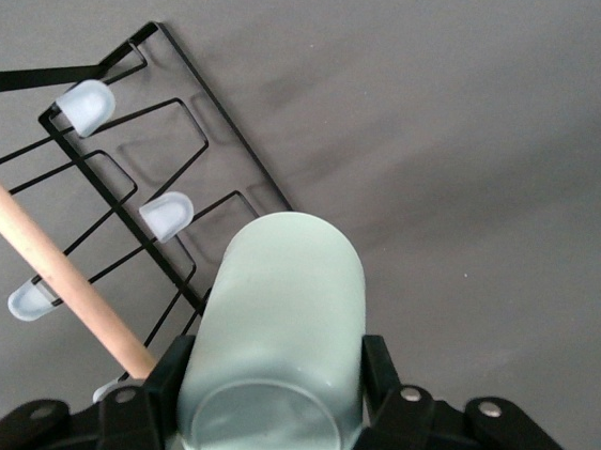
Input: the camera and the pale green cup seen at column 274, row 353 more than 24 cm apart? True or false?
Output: false
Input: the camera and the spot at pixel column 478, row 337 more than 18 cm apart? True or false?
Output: true
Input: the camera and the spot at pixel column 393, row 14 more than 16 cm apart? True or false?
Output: true
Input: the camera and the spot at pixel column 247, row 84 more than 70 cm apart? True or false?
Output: false
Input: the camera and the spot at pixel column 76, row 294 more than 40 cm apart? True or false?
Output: false
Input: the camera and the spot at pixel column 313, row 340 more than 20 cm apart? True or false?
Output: false
